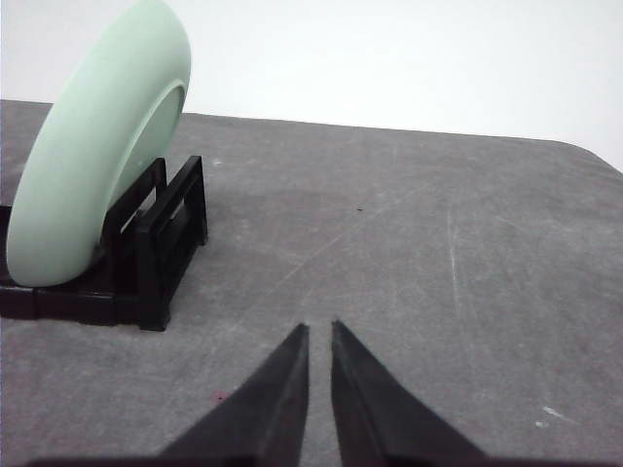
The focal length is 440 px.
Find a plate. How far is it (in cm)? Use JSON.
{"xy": [111, 122], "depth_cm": 21.9}
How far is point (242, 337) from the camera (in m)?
0.293
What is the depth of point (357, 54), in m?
0.660
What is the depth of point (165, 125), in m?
0.305
